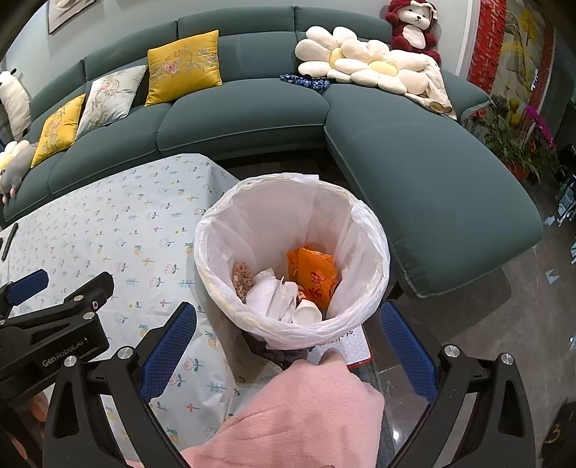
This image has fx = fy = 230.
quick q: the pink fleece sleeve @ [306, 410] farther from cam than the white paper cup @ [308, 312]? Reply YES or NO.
NO

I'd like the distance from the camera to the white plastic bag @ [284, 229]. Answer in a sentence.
The distance between the lens and the white plastic bag @ [284, 229] is 44.0 cm.

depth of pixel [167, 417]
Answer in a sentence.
The estimated depth of pixel [167, 417] from the camera is 16.6 cm.

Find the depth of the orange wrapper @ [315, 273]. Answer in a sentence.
The range from the camera to the orange wrapper @ [315, 273] is 42.5 cm.

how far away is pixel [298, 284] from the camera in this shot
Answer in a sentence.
The camera is separated from pixel [298, 284] by 46.0 cm.

